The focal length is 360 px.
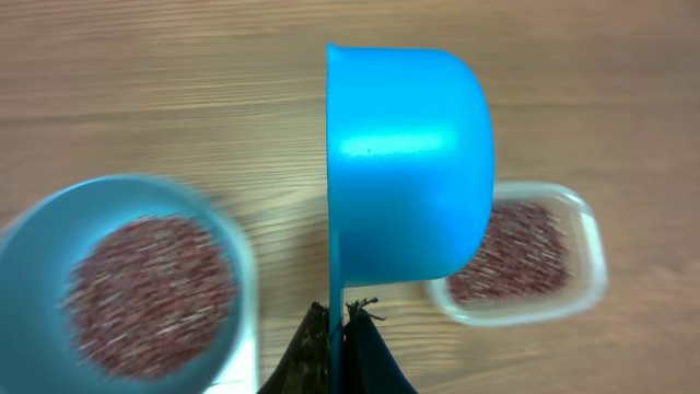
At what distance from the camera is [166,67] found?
0.36 metres

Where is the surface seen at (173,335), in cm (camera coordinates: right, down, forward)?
(-13.1, 10.6, 26.6)

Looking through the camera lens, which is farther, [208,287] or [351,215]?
[208,287]

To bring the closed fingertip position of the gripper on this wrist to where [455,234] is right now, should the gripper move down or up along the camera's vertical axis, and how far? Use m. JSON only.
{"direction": "up", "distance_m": 0.025}

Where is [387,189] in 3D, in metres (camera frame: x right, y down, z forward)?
(0.010, -0.001, 0.085)

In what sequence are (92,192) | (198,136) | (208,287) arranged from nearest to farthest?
(92,192), (208,287), (198,136)

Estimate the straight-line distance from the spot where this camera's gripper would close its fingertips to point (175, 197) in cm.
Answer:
21.5

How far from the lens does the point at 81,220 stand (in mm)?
263

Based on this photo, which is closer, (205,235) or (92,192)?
(92,192)

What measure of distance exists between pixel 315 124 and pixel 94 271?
23.5 cm

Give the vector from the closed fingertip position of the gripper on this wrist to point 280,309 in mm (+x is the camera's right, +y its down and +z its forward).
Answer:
(-63, 72, 240)

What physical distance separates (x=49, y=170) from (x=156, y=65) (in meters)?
0.14

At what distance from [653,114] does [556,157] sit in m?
0.15

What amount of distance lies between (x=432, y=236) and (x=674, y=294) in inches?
18.45

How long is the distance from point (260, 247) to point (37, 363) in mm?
176

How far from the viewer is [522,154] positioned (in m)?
0.40

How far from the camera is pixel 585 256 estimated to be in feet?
1.04

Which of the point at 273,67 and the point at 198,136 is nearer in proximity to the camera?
the point at 198,136

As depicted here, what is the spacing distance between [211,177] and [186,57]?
134mm

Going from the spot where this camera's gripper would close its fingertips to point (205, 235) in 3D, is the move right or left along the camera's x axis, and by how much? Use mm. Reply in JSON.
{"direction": "left", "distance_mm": 116}

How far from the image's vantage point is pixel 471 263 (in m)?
0.34

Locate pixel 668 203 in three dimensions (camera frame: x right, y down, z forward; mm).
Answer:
(381, 9, 415)

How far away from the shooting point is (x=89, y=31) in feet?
1.19

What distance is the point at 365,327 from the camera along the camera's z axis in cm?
7.7

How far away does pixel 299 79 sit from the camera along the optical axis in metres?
0.38

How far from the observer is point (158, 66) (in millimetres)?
364

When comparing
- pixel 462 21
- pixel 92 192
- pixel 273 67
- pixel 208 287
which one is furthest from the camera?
pixel 462 21
